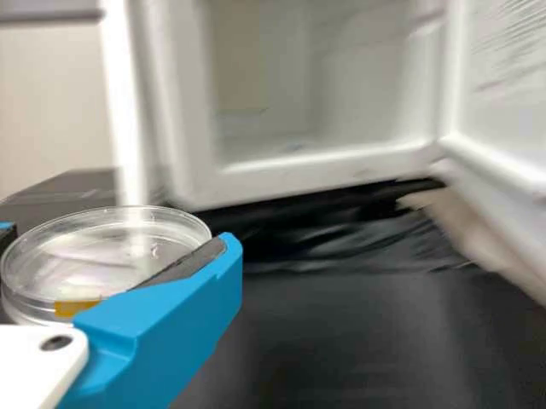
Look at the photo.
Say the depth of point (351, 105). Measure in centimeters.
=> About 56.2 cm from the camera.
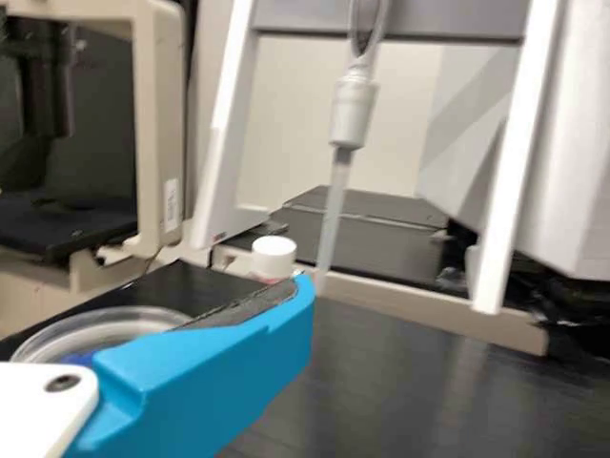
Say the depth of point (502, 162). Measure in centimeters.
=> About 34.8 cm from the camera.
